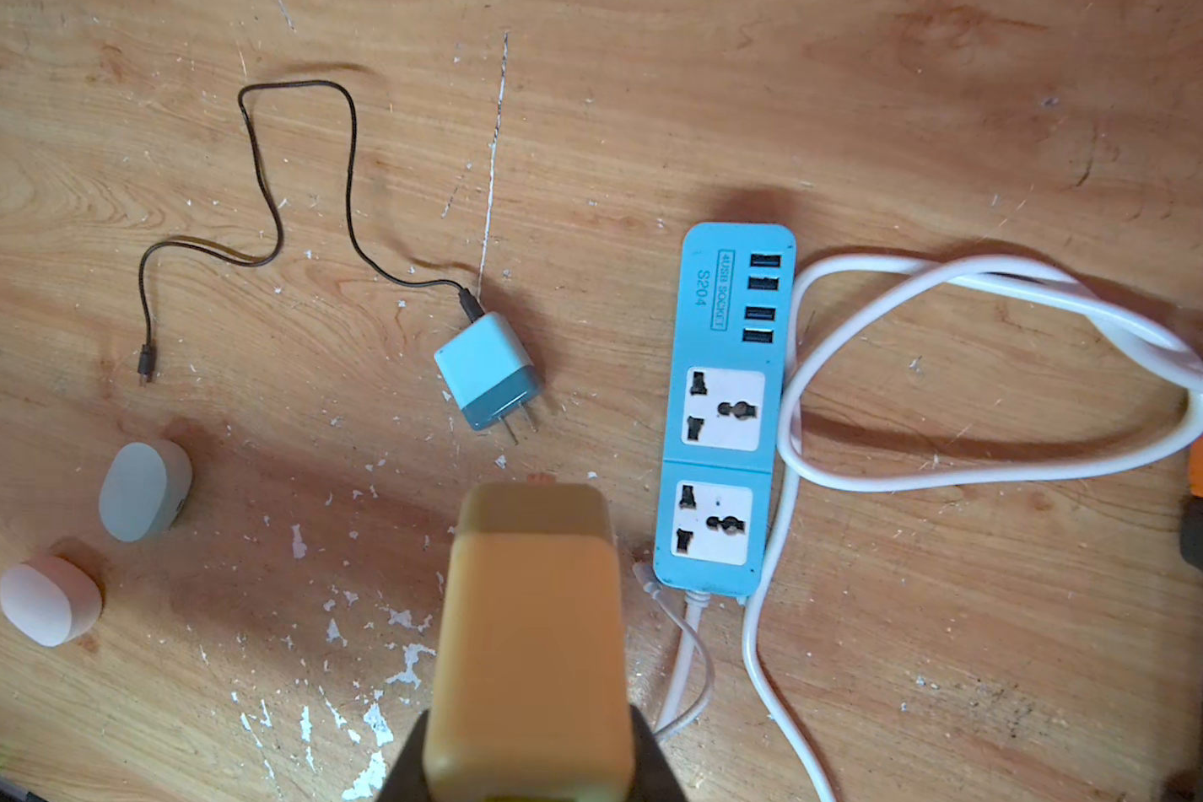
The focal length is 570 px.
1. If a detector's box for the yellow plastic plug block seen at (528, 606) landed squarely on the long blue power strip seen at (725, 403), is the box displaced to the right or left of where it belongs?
Right
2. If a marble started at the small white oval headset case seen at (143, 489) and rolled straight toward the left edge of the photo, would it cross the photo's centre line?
No
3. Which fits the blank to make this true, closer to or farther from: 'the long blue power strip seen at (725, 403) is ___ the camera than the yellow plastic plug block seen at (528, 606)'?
Farther from
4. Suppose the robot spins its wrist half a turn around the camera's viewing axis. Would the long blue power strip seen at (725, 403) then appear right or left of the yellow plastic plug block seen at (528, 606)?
Left
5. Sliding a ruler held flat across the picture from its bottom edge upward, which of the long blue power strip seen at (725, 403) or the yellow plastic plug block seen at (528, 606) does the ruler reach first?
The yellow plastic plug block
